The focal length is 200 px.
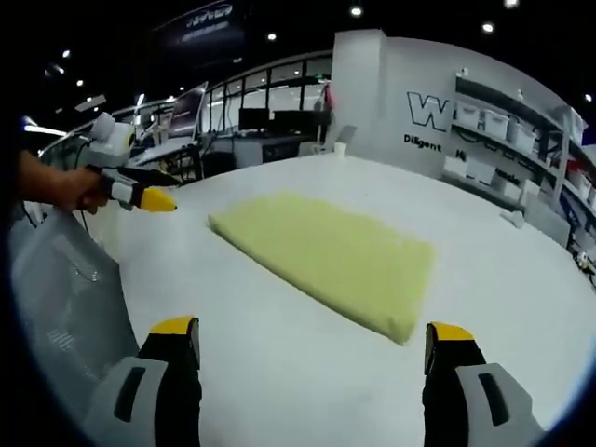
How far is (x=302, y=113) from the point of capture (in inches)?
117.21

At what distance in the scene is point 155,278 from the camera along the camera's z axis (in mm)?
211

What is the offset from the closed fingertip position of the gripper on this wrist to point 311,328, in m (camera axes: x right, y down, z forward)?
(-0.009, 0.041, 0.055)

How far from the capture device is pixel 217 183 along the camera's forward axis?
557mm

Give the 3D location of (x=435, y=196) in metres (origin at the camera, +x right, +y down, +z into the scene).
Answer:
(0.450, -0.130, 0.594)

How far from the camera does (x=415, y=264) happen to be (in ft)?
0.86

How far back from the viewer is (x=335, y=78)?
213.4 centimetres

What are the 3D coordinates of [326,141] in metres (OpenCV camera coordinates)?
(0.247, -1.335, 2.631)

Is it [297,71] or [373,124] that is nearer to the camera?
[373,124]

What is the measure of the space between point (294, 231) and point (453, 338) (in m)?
0.28

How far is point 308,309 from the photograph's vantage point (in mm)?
204

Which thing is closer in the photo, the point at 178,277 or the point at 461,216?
the point at 178,277

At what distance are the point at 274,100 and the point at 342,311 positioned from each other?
4725 millimetres

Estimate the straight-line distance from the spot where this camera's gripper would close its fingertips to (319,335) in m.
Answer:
0.07

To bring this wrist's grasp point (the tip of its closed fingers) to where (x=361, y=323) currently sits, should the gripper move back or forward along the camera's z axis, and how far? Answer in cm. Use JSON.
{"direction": "forward", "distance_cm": 5.9}

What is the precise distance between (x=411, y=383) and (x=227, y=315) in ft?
0.65

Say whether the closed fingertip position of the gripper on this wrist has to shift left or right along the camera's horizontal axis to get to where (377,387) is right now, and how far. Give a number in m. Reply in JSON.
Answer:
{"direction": "right", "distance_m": 0.048}

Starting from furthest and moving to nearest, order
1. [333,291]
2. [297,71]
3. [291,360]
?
[297,71], [333,291], [291,360]

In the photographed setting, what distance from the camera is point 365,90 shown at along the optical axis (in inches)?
79.14

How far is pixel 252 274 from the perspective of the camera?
0.25 metres

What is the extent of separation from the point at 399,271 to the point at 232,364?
23.1 centimetres

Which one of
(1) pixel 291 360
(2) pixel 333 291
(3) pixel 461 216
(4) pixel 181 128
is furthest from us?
(4) pixel 181 128

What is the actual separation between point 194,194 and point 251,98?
4.95 m

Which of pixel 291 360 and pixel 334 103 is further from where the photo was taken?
pixel 334 103

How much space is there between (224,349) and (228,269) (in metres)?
0.12

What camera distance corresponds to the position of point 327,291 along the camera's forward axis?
21.7 cm

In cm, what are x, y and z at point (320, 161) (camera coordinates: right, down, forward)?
(5.4, -33.7, 88.4)
